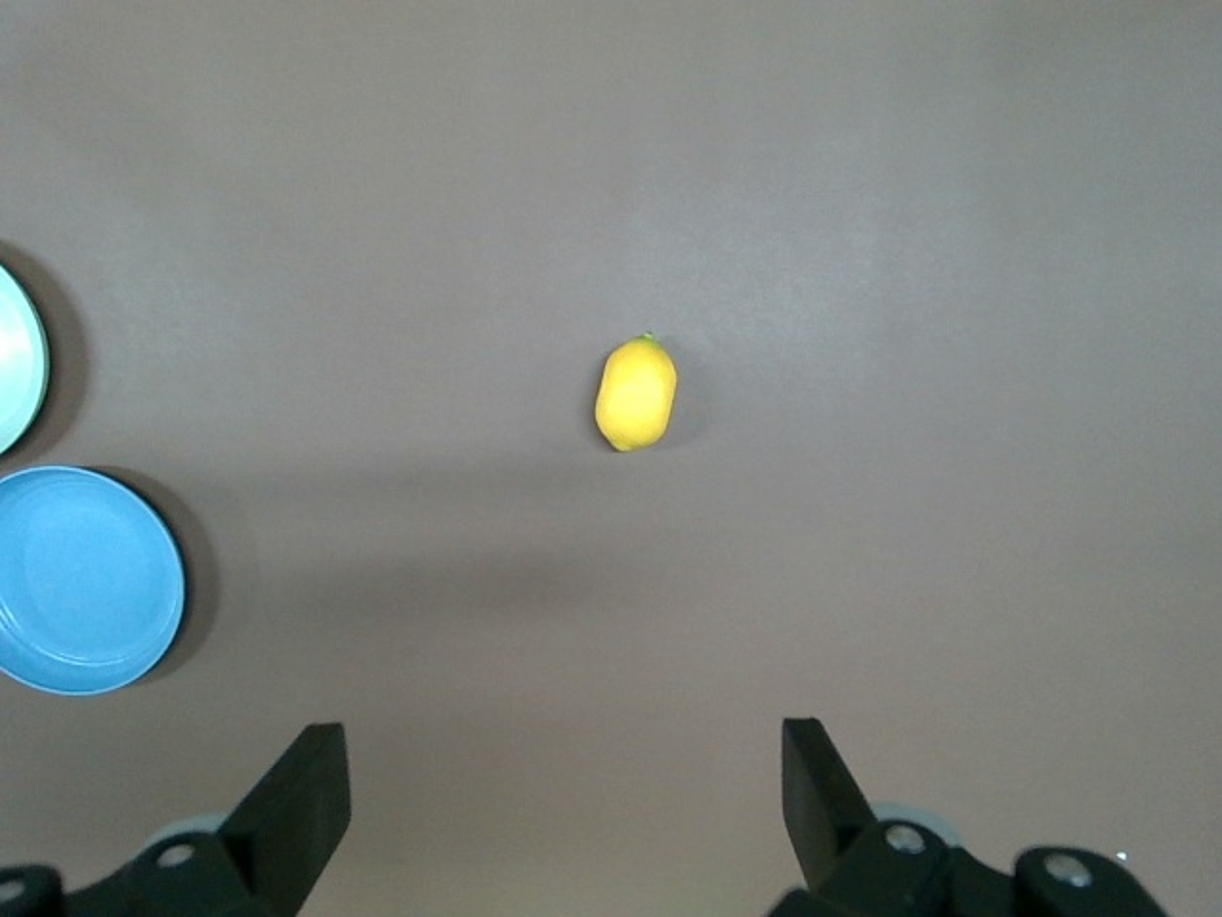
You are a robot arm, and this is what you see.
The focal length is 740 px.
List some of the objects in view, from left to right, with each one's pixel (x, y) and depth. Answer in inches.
- blue plate: [23, 350], 23.7 in
- blue plate: [92, 589], 25.1 in
- yellow lemon: [634, 398], 21.9 in

